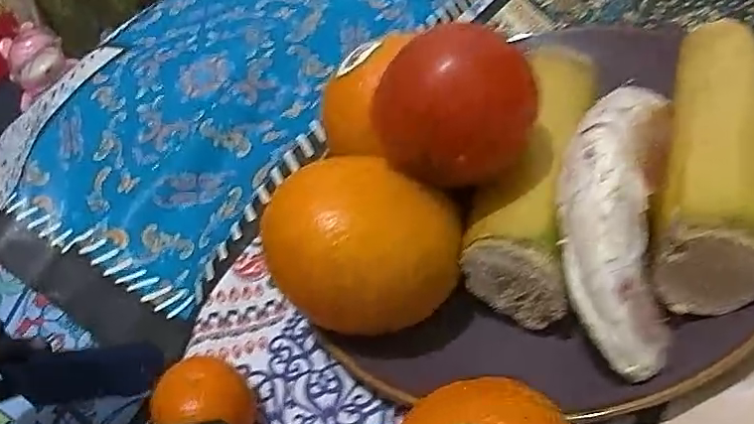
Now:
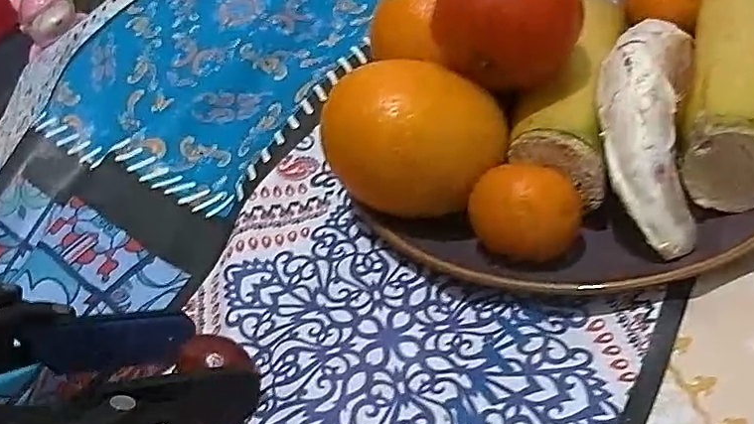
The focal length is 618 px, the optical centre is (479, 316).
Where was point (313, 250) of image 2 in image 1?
[270, 366]
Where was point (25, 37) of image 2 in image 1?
[15, 86]
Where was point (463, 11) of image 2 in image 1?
[403, 105]
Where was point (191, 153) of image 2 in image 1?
[154, 243]
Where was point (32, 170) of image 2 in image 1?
[6, 254]
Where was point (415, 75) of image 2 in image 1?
[354, 185]
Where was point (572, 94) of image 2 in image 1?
[531, 191]
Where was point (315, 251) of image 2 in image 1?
[272, 367]
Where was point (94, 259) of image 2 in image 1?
hidden
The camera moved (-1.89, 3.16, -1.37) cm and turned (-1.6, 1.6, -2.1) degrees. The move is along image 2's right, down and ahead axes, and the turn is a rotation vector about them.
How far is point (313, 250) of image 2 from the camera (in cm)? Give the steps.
Same point in image 1: (270, 366)
Lens distortion: too large to triangulate
Depth ≈ 21.4 cm
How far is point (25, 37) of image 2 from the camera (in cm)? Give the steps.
Same point in image 1: (15, 86)
Lens distortion: too large to triangulate
Depth ≈ 71.0 cm
